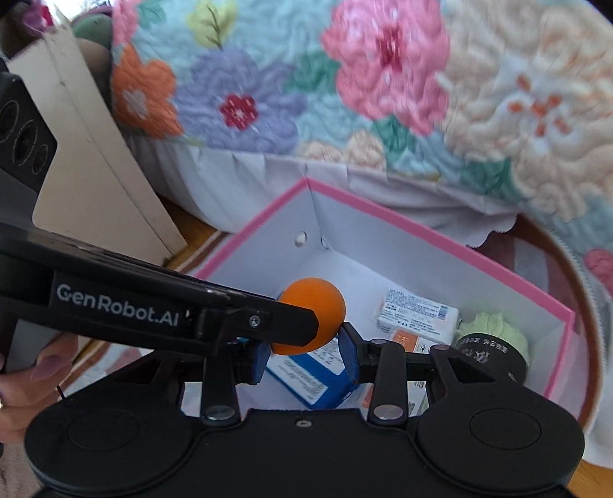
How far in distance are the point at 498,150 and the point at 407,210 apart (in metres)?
0.16

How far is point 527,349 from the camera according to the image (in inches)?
6.97

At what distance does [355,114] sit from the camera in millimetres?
250

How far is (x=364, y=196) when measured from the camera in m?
0.30

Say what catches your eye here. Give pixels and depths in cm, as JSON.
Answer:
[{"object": "open pink box", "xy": [441, 239], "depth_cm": 20.8}, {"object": "floral quilt", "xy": [383, 77], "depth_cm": 20.3}, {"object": "green yarn ball", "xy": [494, 331], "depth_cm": 18.7}, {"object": "white packet", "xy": [418, 316], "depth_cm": 25.8}]

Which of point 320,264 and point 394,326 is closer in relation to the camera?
point 394,326

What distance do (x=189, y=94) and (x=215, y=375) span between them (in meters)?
0.32

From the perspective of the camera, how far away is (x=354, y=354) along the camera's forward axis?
106mm

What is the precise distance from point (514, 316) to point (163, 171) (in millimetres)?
503

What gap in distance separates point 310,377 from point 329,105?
268 millimetres

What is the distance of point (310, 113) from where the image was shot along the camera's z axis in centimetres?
27.1

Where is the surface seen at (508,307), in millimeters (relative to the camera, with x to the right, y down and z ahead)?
(168, 35, 191)

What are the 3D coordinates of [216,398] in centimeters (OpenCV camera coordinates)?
(-2.1, 3.2, 6.1)

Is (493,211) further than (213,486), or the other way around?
(493,211)

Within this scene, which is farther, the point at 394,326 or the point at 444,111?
the point at 394,326

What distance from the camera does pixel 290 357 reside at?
266 mm

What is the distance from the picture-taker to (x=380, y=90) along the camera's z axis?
216 mm

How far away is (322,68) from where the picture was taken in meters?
0.23
